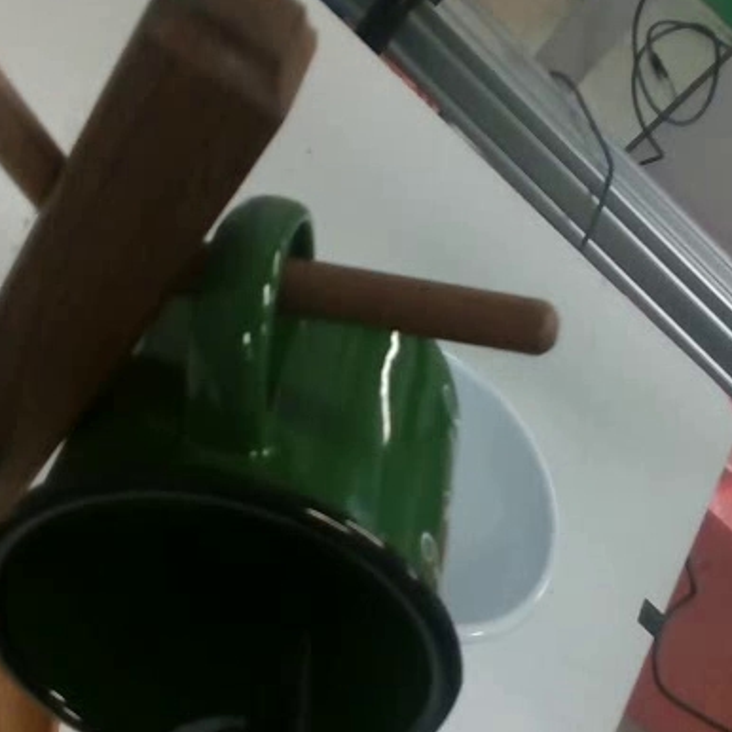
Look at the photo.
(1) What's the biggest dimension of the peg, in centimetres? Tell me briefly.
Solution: 4.6 centimeters end to end.
